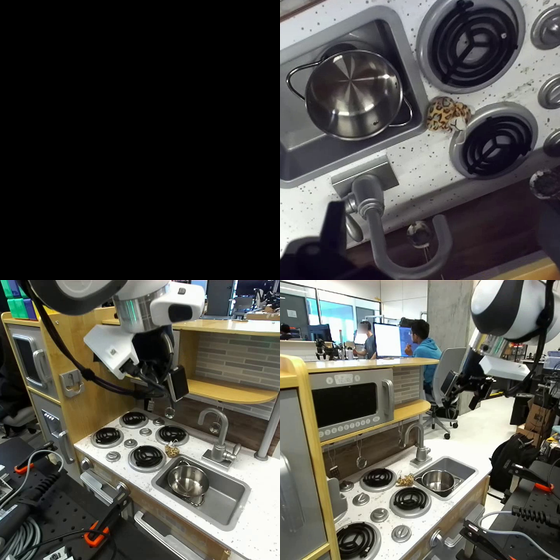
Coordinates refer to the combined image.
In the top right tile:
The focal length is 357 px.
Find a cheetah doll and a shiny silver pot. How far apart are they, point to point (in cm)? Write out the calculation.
Cheetah doll: pixel (443, 115), depth ≈ 47.8 cm
Shiny silver pot: pixel (354, 94), depth ≈ 48.9 cm
Difference in the image plane ≈ 12.5 cm
Depth difference = 48.9 - 47.8 = 1.1 cm
Distance = √(difference in the image plane² + depth difference²) = √(12.5² + 1.1²) = 12.5 cm
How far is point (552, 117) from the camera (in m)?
0.536
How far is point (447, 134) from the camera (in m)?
0.526
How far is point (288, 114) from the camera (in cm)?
53.8
